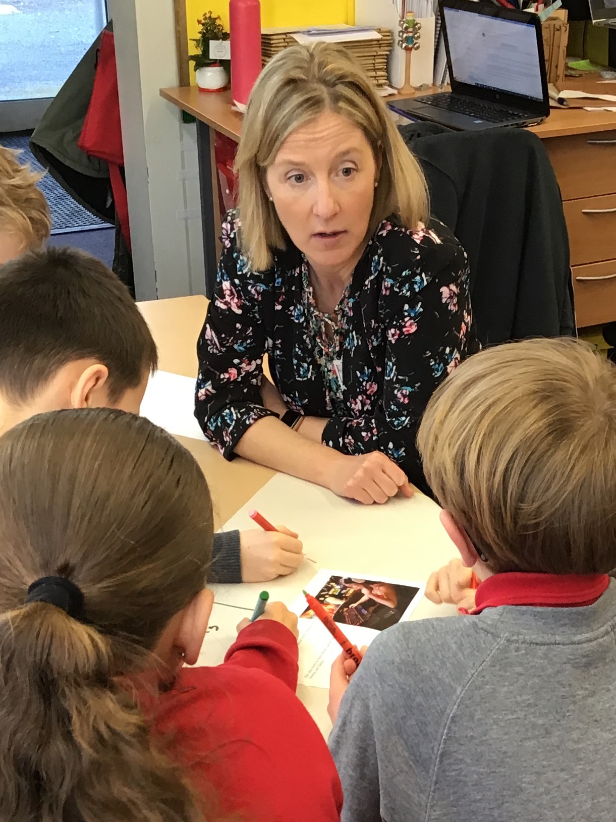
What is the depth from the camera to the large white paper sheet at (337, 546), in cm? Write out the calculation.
Opposite edges: (219, 529), (438, 513)
Physical size across the line of sight: about 30.3 cm
Size in the image = sqrt((438 - 219)^2 + (529 - 513)^2) = 220 px
Focal length: about 1030 px
Depth = focal length * physical size / size in the image = 1030 * 30.3 / 220 = 141.9 cm
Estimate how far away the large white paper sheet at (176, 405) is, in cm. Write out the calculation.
Opposite edges: (172, 373), (172, 434)
Physical size across the line of sight: about 10.6 cm
Size in the image = 434 - 373 = 61 px
Depth = focal length * physical size / size in the image = 1030 * 10.6 / 61 = 179.0 cm
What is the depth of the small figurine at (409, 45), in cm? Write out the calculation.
Opposite edges: (410, 10), (406, 87)
Physical size across the line of sight: about 23.2 cm
Size in the image = sqrt((410 - 406)^2 + (87 - 10)^2) = 77 px
Depth = focal length * physical size / size in the image = 1030 * 23.2 / 77 = 310.3 cm
